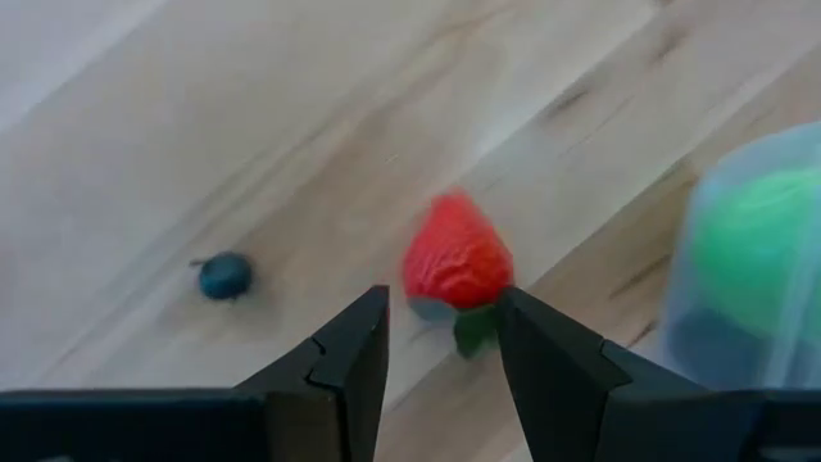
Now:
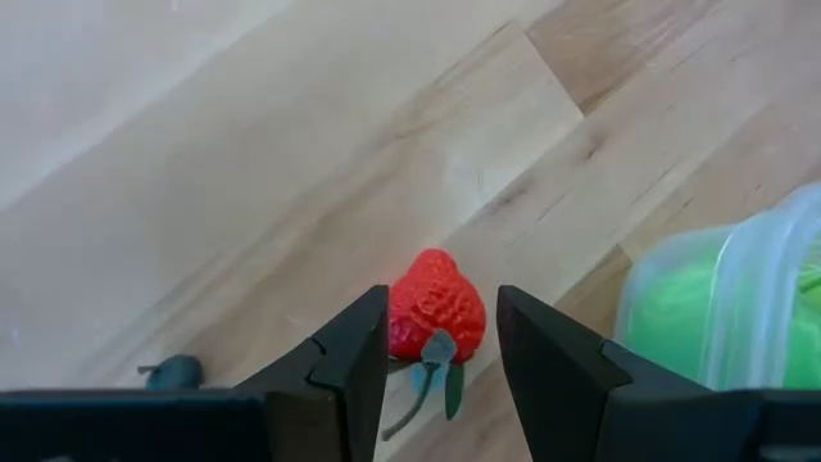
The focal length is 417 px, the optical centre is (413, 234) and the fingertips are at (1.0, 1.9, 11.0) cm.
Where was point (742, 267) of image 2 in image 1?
out of view
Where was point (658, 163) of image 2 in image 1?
[743, 65]
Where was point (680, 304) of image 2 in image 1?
[766, 206]
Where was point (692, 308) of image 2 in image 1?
[780, 211]
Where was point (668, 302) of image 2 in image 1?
[750, 206]
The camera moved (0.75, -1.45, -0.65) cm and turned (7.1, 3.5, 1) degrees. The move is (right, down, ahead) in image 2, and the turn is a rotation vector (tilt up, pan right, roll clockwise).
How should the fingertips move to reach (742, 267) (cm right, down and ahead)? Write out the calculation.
In image 1: out of view, so can't triangulate
Depth by eye ≈ 9.1 cm
Right of the camera = (x - centre x) × depth / focal length = (742 - 413) × 9.1 / 417 = 7.2 cm
Down from the camera = (y - centre y) × depth / focal length = (267 - 234) × 9.1 / 417 = 0.7 cm
From the fingertips = (right, down, depth) - fingertips = (7.2, 0.7, 9.1) - (1.0, 1.9, 11.0) = (6.2, -1.2, -1.9) cm
Between the fingers? no
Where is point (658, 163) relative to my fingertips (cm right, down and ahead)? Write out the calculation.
In image 1: (743, 65)
Lens distortion: small
Without the rotation = (743, 65) rotated by (-7.1, -3.5, -1) degrees = (689, 123)
Shift in y = 123 - 163 = -40 px
Pixels from centre = 123 - 234 = -111 px
Depth = (focal length × move down - pixels from centre × move ahead) / shift = (417 × (-1.45) - (-111) × (-0.65)) / (-40) = (-604.65 - 72.15) / (-40) = -676.8 / (-40) = 16.9 cm
Right of the camera = (x - centre x) × depth / focal length = (658 - 413) × 16.9 / 417 = 9.9 cm
Down from the camera = (y - centre y) × depth / focal length = (163 - 234) × 16.9 / 417 = -2.9 cm
From the fingertips = (right, down, depth) - fingertips = (9.9, -2.9, 16.9) - (1.0, 1.9, 11.0) = (8.9, -4.8, 5.9) cm
Between the fingers? no
